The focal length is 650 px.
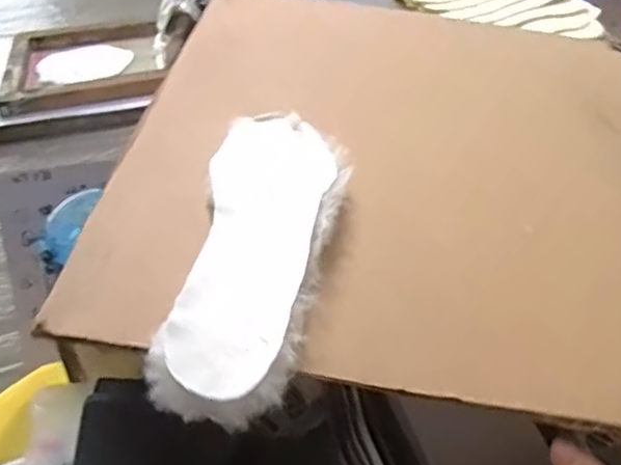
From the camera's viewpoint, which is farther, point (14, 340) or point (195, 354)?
point (14, 340)

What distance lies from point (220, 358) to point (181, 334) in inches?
0.95

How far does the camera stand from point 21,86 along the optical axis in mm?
1030

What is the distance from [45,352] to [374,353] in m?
0.45

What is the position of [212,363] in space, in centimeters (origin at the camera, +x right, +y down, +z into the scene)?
(-4.8, 6.2, 33.0)

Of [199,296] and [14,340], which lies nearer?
[199,296]

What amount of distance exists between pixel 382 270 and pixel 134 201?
0.557 ft

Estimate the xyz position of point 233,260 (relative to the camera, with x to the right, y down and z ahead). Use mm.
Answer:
(-45, 14, 385)

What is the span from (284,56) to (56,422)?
39.1 centimetres

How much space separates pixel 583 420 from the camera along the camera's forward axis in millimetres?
358

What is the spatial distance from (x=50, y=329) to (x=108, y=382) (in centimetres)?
18.4

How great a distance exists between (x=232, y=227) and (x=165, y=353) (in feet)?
0.34

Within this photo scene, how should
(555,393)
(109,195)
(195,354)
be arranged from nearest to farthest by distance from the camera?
(195,354) → (555,393) → (109,195)

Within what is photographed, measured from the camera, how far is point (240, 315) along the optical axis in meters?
0.35

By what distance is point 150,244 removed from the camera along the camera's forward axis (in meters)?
0.41

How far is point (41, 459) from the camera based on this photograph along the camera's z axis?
0.52 metres

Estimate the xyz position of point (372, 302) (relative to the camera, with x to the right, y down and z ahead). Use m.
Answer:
(0.037, 0.040, 0.399)

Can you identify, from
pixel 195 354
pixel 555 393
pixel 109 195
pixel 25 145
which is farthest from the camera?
pixel 25 145

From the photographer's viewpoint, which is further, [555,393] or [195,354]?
[555,393]

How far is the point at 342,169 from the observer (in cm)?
45.9

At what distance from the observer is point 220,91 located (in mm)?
578

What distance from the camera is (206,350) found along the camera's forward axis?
334 millimetres

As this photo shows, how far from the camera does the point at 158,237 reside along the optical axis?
41.7 centimetres
